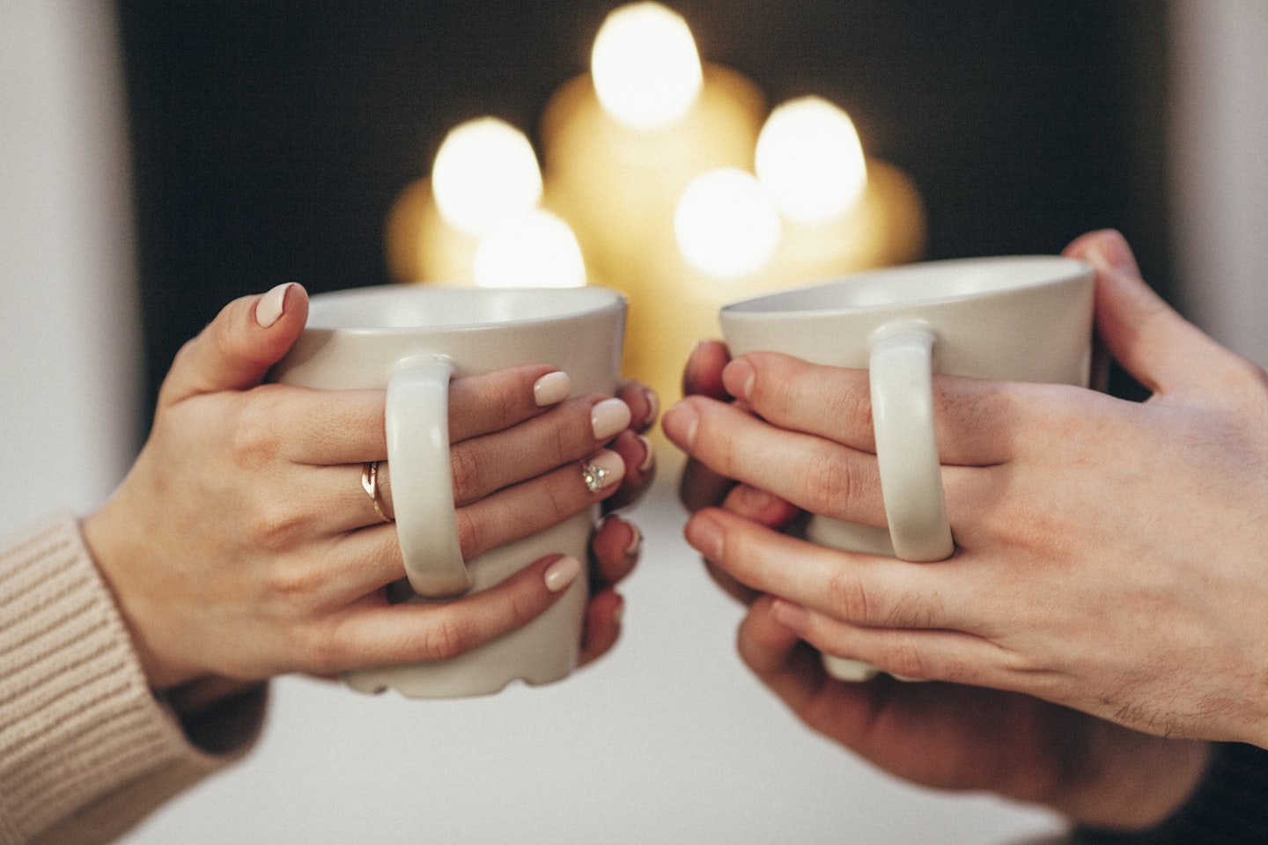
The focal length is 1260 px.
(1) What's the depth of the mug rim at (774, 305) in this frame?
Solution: 13.0 inches from the camera.
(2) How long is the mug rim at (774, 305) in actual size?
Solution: Looks like 3.7 inches.
